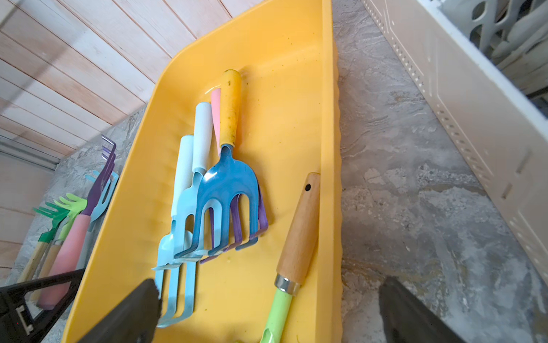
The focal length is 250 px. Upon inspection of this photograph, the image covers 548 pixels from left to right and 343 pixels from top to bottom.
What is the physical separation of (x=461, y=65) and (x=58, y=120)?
2.715ft

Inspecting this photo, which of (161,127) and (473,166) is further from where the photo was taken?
(161,127)

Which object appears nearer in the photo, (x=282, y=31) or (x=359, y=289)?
(x=359, y=289)

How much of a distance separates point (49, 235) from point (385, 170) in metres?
0.619

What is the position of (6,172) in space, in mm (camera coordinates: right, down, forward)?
(-708, 2, 639)

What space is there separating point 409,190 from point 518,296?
75 millimetres

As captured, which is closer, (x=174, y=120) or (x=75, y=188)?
(x=174, y=120)

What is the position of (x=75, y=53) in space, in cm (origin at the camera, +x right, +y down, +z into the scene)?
(-39.4, -22.0, 46.6)

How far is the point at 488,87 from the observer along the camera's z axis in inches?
4.15

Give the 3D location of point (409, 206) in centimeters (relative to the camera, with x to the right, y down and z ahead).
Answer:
(9.9, 2.3, 18.2)

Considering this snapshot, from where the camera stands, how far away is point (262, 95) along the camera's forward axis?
0.307 metres

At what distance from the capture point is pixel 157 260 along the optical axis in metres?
0.296

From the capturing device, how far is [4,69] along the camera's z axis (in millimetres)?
495

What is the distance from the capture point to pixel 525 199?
11.9 centimetres

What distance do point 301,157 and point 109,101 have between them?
55.6 cm

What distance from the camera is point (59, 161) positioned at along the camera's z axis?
733 mm

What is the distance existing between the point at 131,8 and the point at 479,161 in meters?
0.506

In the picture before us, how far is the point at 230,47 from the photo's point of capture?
12.13 inches

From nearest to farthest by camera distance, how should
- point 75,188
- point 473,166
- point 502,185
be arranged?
point 502,185, point 473,166, point 75,188

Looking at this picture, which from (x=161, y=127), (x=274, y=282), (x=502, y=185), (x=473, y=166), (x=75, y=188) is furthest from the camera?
(x=75, y=188)

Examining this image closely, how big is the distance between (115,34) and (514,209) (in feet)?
1.890

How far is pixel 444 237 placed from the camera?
166mm

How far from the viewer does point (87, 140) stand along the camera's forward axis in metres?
0.686
